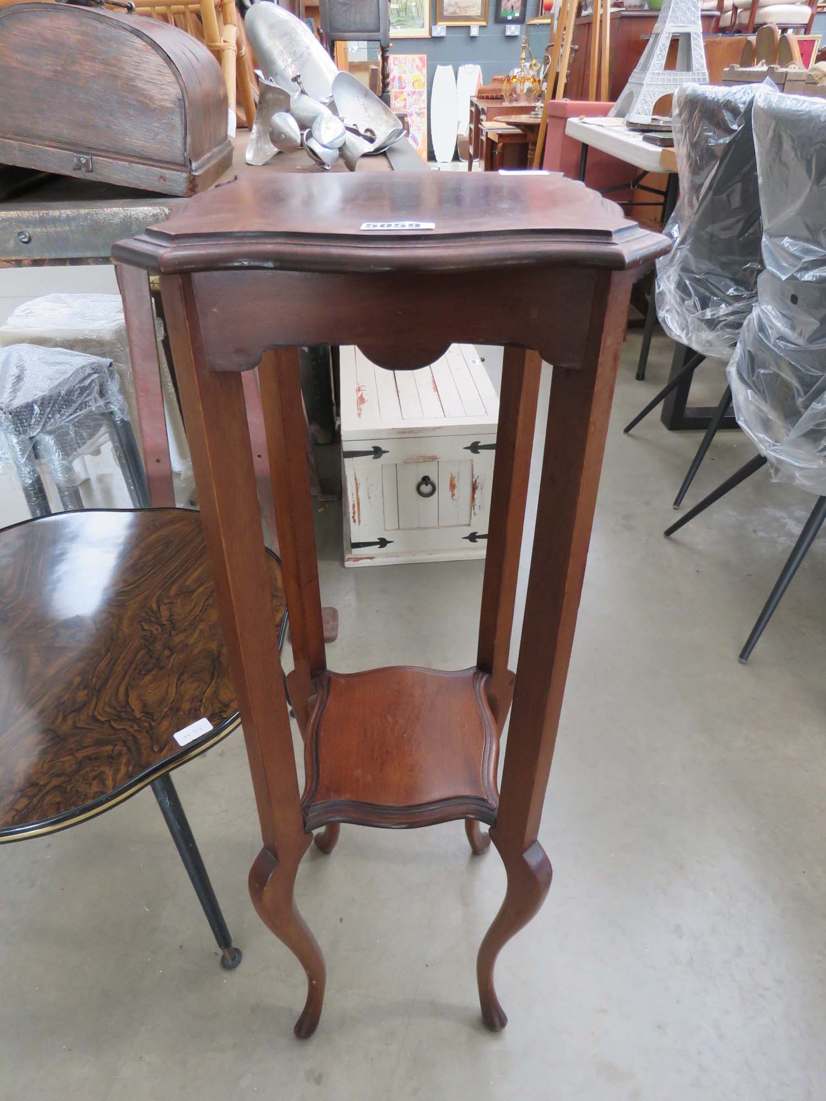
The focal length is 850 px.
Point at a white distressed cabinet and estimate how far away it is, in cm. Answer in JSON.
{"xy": [417, 459], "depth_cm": 172.0}
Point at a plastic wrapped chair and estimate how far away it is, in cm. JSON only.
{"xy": [710, 236], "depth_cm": 176.8}
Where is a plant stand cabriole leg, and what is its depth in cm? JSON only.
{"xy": [249, 627], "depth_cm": 84.7}
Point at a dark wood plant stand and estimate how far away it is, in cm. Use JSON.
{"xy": [398, 325], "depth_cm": 72.9}
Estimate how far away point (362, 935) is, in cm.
121.0
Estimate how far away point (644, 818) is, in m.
1.346
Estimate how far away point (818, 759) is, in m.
1.430
